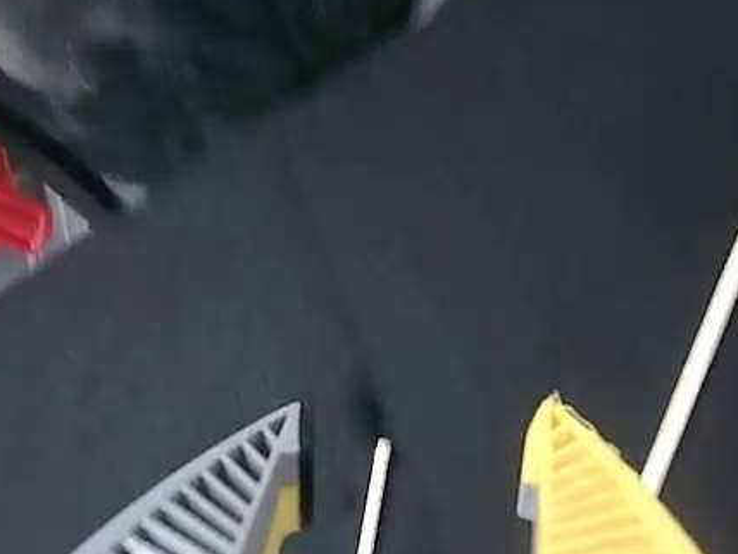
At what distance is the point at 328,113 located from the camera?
358mm

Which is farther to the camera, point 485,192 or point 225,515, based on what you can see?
point 485,192

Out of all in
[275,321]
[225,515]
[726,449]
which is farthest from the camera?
[275,321]

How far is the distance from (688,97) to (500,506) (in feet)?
0.542

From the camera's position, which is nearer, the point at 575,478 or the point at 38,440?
the point at 575,478

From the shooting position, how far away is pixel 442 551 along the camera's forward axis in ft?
0.940

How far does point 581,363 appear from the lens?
0.933ft

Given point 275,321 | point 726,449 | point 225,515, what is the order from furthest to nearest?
point 275,321 > point 726,449 > point 225,515

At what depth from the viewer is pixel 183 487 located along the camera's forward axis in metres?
0.106

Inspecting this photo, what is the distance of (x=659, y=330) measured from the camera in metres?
0.277

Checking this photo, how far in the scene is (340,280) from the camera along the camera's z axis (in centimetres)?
33.4

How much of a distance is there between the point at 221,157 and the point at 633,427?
0.726 ft

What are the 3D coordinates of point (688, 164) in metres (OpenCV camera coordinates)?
(0.116, -0.040, 0.289)

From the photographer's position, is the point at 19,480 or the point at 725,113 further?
the point at 19,480

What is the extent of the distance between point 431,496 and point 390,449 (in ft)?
0.079

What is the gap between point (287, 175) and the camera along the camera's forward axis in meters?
0.359

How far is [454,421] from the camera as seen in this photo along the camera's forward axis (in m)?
0.297

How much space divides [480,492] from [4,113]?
0.488m

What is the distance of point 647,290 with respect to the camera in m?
0.282

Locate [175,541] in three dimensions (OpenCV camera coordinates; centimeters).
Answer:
(-2.4, 3.3, 9.6)

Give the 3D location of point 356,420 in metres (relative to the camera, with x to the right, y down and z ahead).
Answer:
(-0.005, 0.058, 0.314)

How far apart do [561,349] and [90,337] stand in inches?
8.91
